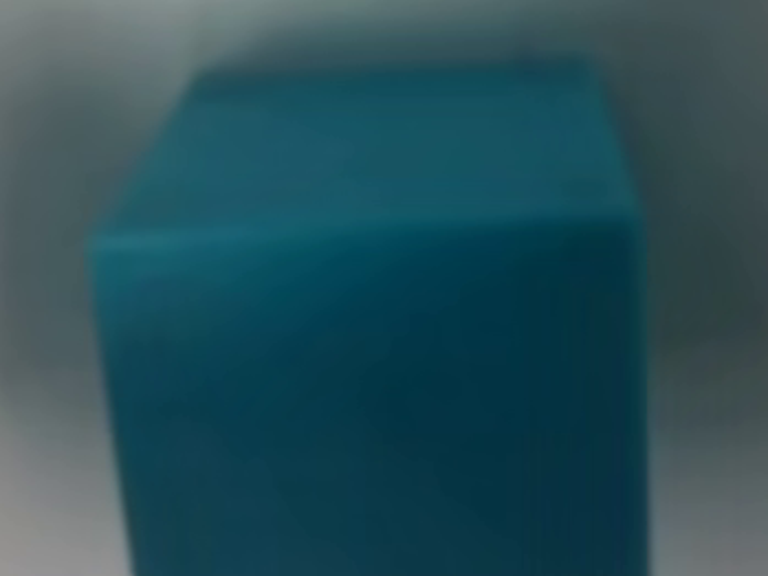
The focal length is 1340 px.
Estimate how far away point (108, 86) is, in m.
0.140
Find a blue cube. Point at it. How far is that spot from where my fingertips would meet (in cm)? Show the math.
Where the fingertips would meet: pixel (397, 451), depth ≈ 12.0 cm
Blue cube: pixel (377, 359), depth ≈ 10.2 cm
Ahead = object depth − fingertip depth = 10.2 − 12.0 = -1.8 cm
Right of the fingertips ≈ -0.2 cm
Down from the fingertips ≈ -1.2 cm
Total distance = √(ahead² + right² + down²) = √((-1.8)² + (-0.2)² + (-1.2)²) = 2.2 cm
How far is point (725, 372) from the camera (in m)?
0.146
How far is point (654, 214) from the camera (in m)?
0.141
